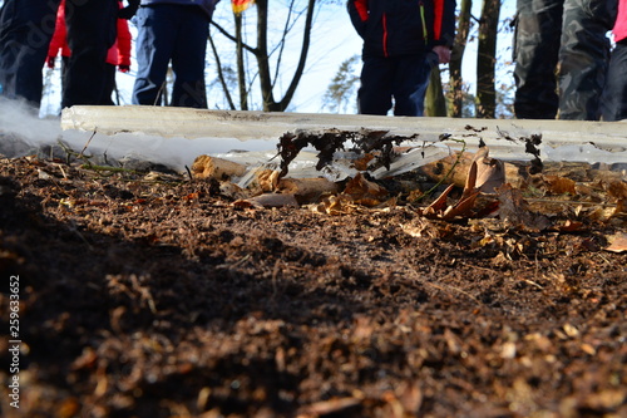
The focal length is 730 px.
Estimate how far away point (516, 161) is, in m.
2.899
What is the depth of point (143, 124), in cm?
303.1
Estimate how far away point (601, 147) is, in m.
2.838
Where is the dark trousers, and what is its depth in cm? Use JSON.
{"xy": [174, 48], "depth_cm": 390.0}
